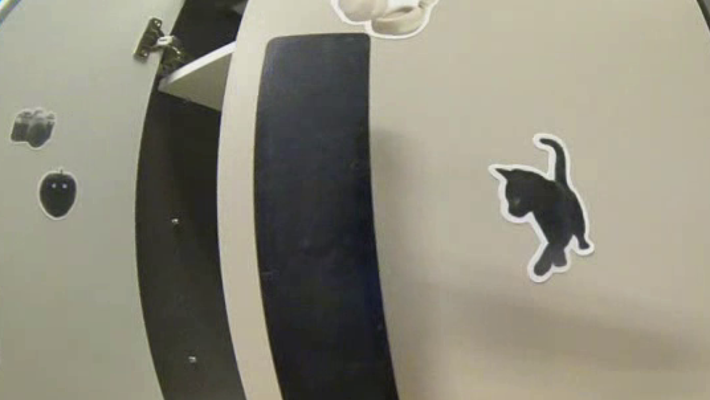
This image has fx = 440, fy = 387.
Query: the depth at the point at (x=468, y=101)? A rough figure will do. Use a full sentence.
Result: The image puts the point at (x=468, y=101) at a depth of 15 cm.
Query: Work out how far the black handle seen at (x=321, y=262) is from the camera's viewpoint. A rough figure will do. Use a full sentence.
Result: Seen from the camera, the black handle seen at (x=321, y=262) lies at a depth of 14 cm.
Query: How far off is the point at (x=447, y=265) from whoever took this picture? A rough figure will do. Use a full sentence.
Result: The depth of the point at (x=447, y=265) is 13 cm.
